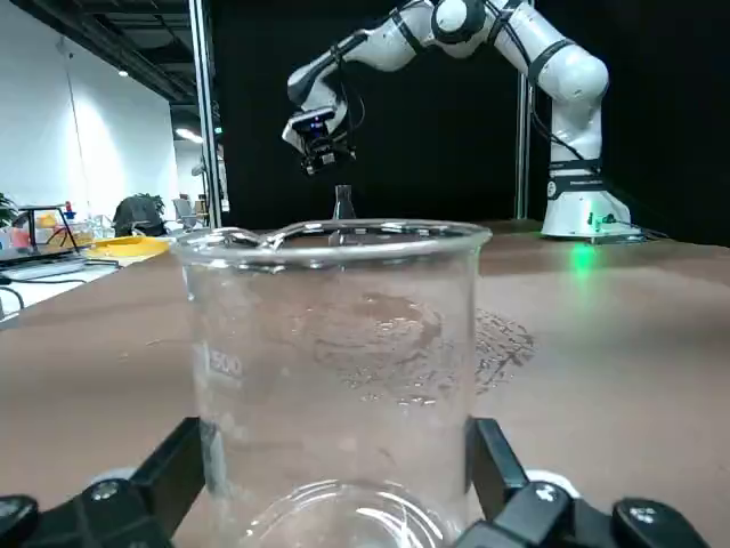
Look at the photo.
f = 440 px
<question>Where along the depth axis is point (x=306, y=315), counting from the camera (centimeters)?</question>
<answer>approx. 11.9 centimeters</answer>
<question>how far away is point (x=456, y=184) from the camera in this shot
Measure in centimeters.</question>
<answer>approx. 171.8 centimeters</answer>
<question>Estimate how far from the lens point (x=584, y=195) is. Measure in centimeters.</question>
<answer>approx. 101.1 centimeters</answer>
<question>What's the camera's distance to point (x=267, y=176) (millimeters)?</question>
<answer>approx. 1650 millimeters</answer>
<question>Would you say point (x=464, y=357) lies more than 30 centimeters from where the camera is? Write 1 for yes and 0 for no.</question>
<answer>0</answer>
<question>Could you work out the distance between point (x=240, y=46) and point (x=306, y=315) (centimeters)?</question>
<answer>approx. 172.0 centimeters</answer>
